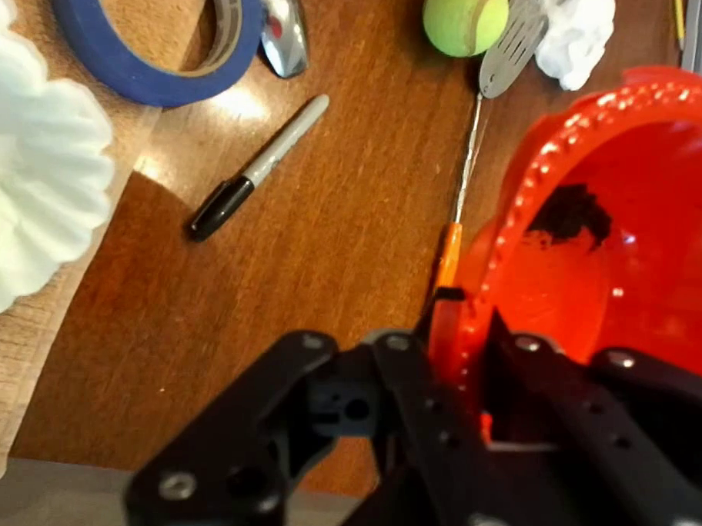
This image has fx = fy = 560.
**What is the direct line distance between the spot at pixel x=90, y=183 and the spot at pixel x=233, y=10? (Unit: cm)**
14.0

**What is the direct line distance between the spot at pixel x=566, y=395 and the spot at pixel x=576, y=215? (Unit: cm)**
10.1

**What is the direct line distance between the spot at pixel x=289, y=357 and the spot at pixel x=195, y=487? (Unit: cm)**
4.1

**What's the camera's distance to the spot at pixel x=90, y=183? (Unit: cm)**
26.1

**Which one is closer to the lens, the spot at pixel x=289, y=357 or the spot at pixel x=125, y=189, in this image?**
spot at pixel x=289, y=357

